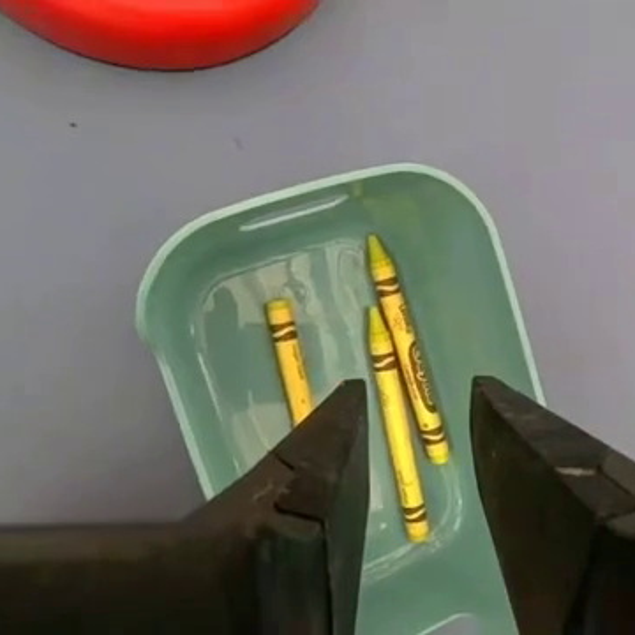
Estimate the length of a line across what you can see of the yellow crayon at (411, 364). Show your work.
Actual size ≈ 8.9 cm
Opposite edges: (372, 235), (442, 462)
Apparent size = sqrt((442 - 372)^2 + (462 - 235)^2) = 238 px
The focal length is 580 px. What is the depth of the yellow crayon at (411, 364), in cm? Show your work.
Distance from the camera = focal length * actual size / apparent size = 580 * 8.9 / 238 = 21.7 cm
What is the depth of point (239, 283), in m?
0.202
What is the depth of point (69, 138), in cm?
18.8
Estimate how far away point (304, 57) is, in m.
0.210
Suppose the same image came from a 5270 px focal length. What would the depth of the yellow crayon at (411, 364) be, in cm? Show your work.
Distance from the camera = focal length * actual size / apparent size = 5270 * 8.9 / 238 = 197.1 cm
